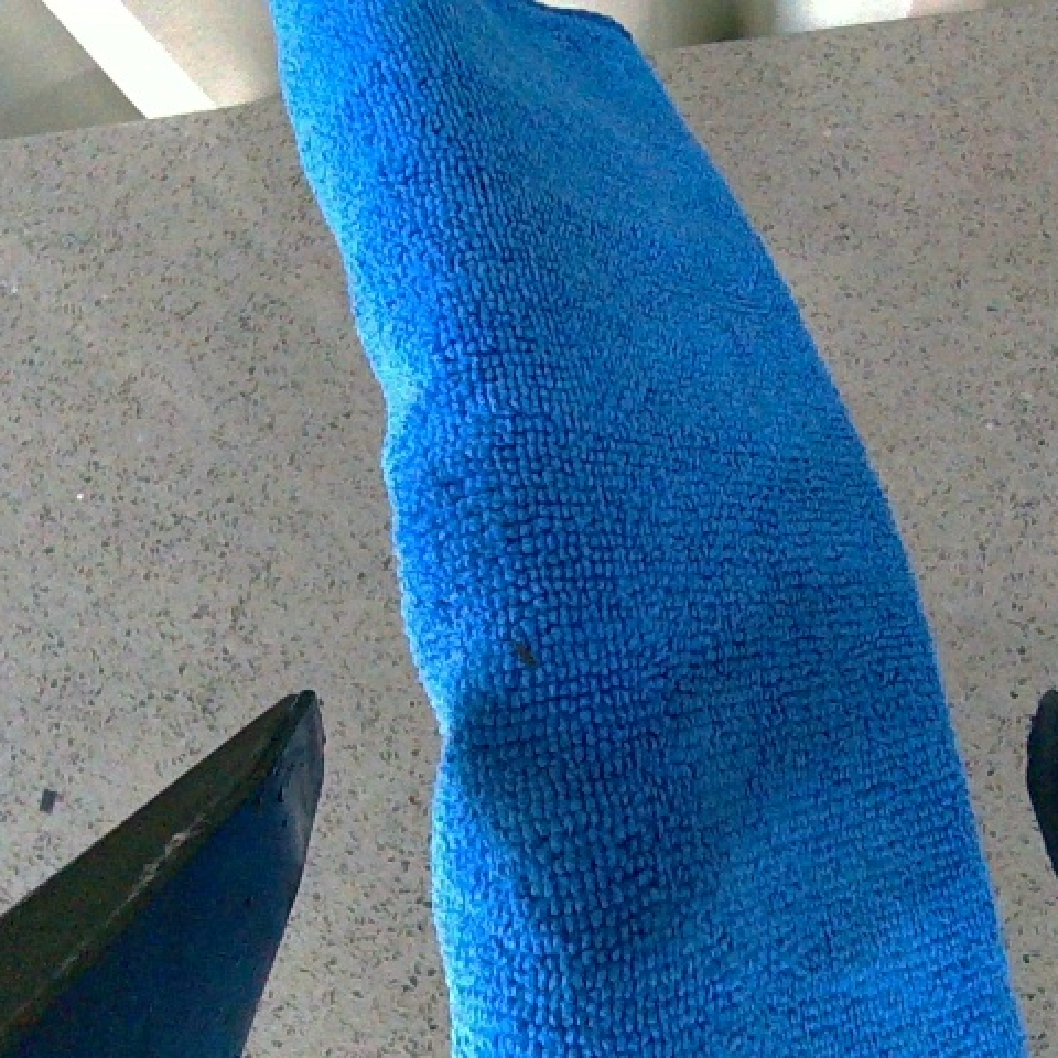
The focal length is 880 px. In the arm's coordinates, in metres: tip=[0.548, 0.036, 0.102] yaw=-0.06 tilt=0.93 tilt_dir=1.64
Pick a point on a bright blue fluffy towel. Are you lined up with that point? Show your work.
Bright blue fluffy towel: pixel (706, 847)
Spot straight below the gripper: (665, 733)
Offset right in the image ~ 0.005 m
Offset up in the image ~ -0.012 m
Image right, in the arm's axes = (cos(yaw), sin(yaw)) = (cos(-0.06), sin(-0.06)) = (0.998, -0.060)
Image up, in the arm's axes = (-sin(yaw), cos(yaw)) = (0.060, 0.998)
Move = offset right * image right + offset up * image up = 0.005 * (0.998, -0.060) + (-0.012) * (0.060, 0.998) = (0.004, -0.012) m
Goal = tip + move = (0.548, 0.036) + (0.004, -0.012) = (0.552, 0.024) m
Length of the move = sqrt(0.004**2 + (-0.012)**2) = 0.013 m
Lined up (within 0.02 m)? 0.013 < 0.02, so yes
